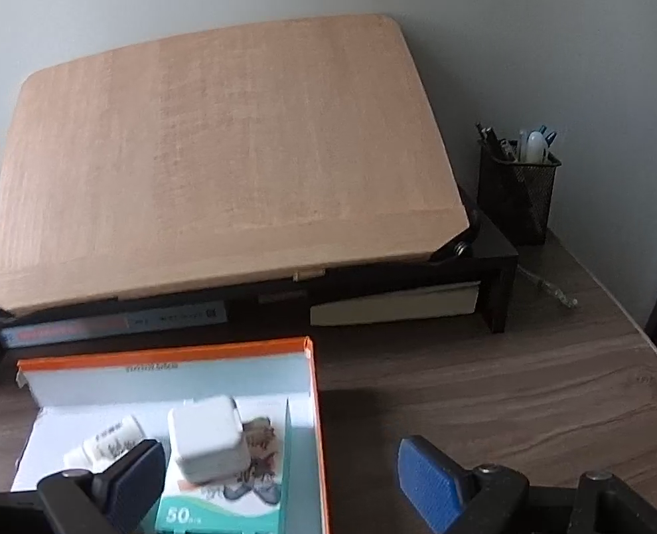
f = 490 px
Compared to pixel column 145, row 388, how much farther from the lens is pixel column 285, row 23?
Answer:
around 4.3 inches
Compared to pixel column 452, row 391, how much farther from the lens is pixel column 365, row 315?
Answer:
around 2.2 inches
Compared to pixel column 374, row 471, how much farther from the lens is pixel column 525, row 32?
Answer:
around 7.4 inches
What's the spatial distance between pixel column 365, row 315 and pixel column 285, row 23?
Answer:
around 11.4 inches
Pixel column 189, row 362 is how far from pixel column 452, row 391?
Answer:
around 7.4 inches
